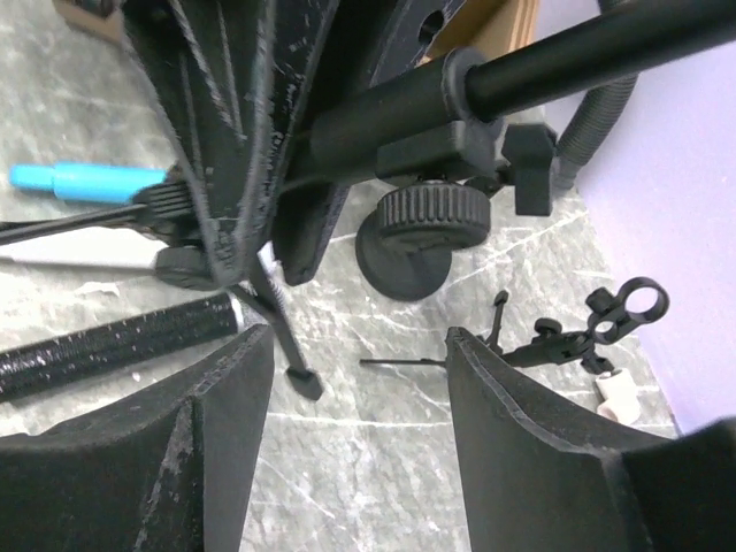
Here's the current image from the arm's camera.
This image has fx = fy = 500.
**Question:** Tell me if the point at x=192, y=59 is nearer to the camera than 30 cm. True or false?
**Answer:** True.

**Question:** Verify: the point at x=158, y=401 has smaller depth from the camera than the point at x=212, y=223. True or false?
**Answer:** True.

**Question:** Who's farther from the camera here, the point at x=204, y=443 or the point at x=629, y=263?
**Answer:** Probably the point at x=629, y=263.

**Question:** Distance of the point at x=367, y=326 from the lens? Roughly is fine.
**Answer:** That's 51 cm.

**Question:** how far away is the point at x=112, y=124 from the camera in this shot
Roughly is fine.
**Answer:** It's about 48 cm away.

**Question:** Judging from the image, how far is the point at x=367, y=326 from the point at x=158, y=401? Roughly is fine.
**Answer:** Around 43 cm.

